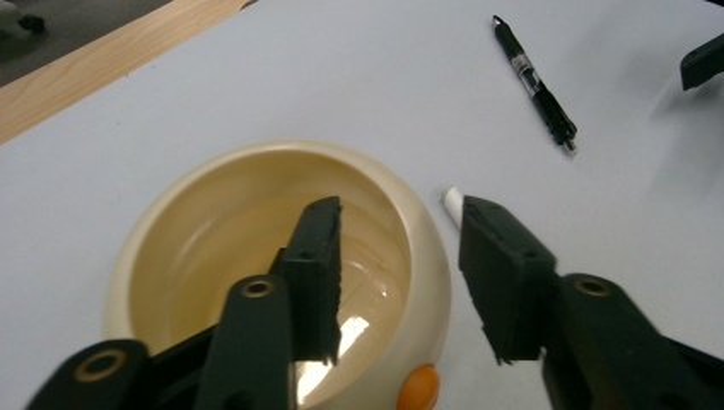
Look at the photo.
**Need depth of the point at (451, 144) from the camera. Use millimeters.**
252mm

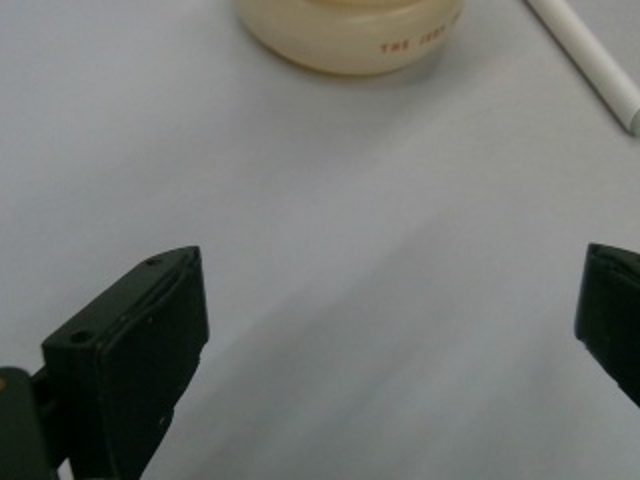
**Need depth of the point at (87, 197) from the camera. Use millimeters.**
152mm

